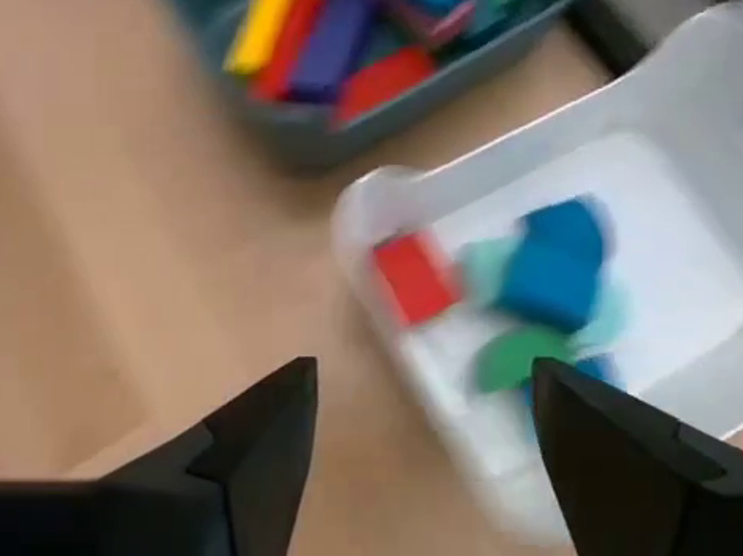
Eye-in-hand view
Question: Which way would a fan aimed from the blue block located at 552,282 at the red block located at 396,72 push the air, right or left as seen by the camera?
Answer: left

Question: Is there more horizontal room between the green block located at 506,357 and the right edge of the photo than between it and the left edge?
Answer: no

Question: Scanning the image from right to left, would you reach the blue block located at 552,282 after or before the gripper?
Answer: before

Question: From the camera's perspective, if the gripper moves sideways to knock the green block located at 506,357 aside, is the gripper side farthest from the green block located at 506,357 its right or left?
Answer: left

